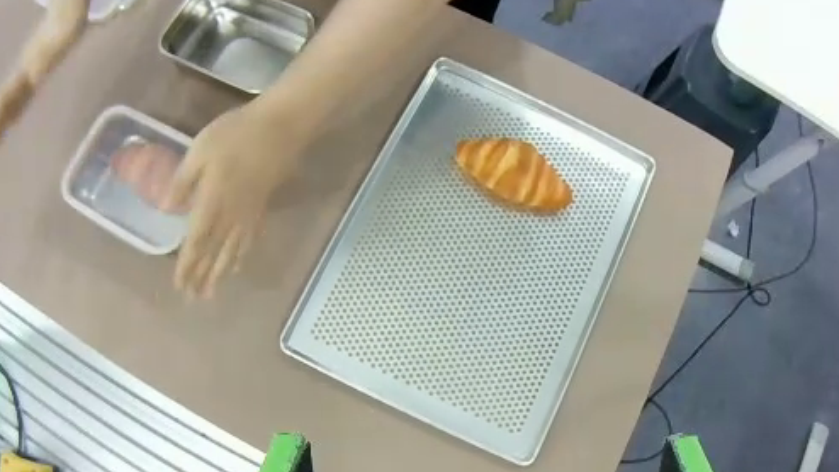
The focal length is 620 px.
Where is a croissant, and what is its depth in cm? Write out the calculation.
Location: (508, 168)
Edge pixels: (470, 139), (563, 207)
Size in pixels = sqrt((563 - 470)**2 + (207 - 139)**2) = 115 px
True size ~ 13.2 cm
Depth = focal length * true size / size in pixels = 620 * 13.2 / 115 = 71.2 cm
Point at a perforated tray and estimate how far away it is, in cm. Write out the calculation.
Location: (447, 304)
Edge pixels: (402, 409), (549, 107)
Size in pixels = sqrt((549 - 402)**2 + (409 - 107)**2) = 336 px
True size ~ 40.4 cm
Depth = focal length * true size / size in pixels = 620 * 40.4 / 336 = 74.5 cm
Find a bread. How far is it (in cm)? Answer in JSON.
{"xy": [146, 165], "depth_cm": 62.4}
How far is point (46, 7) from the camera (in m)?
0.695
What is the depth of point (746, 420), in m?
1.631
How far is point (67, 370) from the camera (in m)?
0.732
